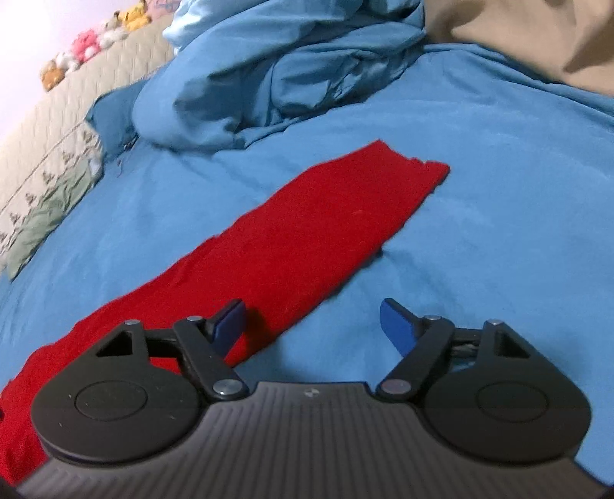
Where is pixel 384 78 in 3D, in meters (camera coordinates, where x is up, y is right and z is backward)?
(0.257, 0.114, -0.376)

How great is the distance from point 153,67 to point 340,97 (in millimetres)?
1383

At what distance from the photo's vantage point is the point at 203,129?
1.070 feet

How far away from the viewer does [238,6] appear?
30.0 cm

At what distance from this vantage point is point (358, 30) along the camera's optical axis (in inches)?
14.01

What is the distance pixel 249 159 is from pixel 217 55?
0.520 feet

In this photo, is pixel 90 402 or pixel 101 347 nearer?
pixel 90 402

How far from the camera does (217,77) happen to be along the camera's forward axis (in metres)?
0.295

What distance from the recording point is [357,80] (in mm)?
351

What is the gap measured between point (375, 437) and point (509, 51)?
0.579 m

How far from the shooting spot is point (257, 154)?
11.68 inches

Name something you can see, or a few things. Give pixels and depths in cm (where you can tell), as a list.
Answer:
- red garment (307,230)
- cloth (292,246)
- bed (480,200)
- crumpled blue duvet (276,73): 31.5 cm

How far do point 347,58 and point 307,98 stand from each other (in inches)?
3.87

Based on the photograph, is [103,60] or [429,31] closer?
[429,31]

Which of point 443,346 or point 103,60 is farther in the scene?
point 103,60

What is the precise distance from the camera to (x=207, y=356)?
0.236 feet

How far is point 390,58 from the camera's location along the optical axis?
380 mm

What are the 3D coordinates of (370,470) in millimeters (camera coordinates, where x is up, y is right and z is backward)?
(-39, 10, -37)
